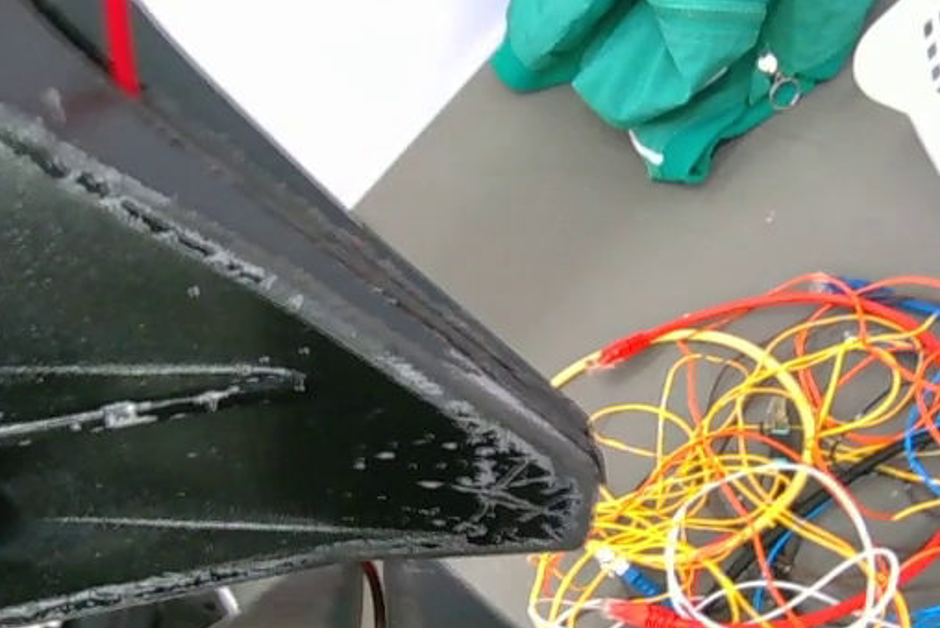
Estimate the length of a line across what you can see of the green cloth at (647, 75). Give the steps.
Real size ≈ 26.5 cm
Endpoints: (500, 75), (831, 75)
Apparent size = 831 − 500 = 331 px
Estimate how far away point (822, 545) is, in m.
0.379
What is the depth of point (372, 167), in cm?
72.3
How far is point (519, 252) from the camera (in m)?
0.576
